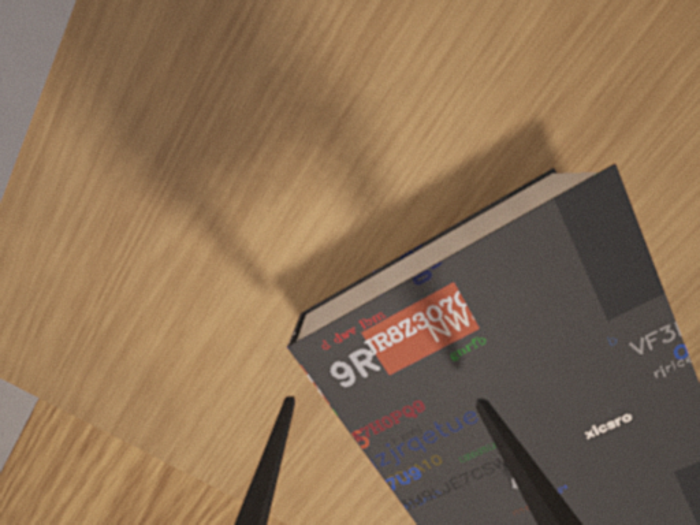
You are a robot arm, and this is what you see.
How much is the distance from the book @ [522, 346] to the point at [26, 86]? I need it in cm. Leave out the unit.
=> 56.9
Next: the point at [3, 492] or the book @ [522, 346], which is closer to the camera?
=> book @ [522, 346]
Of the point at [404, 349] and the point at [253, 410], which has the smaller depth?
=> point at [404, 349]
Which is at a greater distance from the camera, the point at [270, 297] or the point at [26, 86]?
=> point at [26, 86]
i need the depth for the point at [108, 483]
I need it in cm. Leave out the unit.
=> 18.2
